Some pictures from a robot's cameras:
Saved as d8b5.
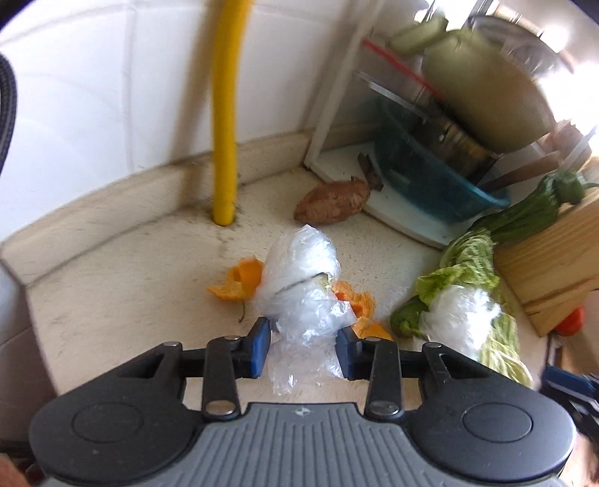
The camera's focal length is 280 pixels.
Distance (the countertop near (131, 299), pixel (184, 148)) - 12.9 centimeters.
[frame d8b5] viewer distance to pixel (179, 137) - 19.6 centimeters.
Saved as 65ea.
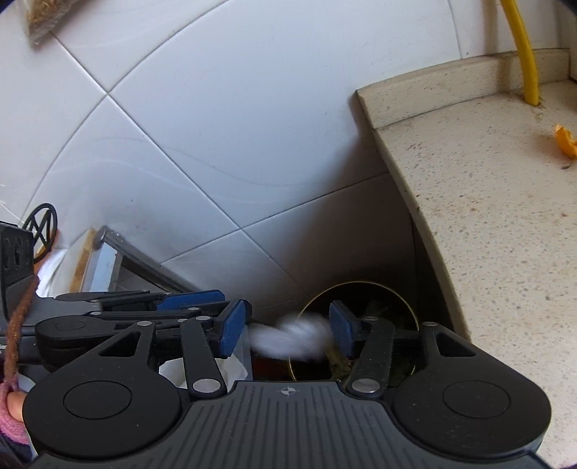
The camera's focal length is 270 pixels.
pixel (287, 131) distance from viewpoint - 25.6 centimeters.
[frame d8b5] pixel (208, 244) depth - 22.5 centimeters.
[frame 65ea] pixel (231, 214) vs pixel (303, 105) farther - Pixel (231, 214).
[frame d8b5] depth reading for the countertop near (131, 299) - 17.7 centimeters.
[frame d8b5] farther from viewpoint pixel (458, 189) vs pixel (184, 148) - Pixel (458, 189).
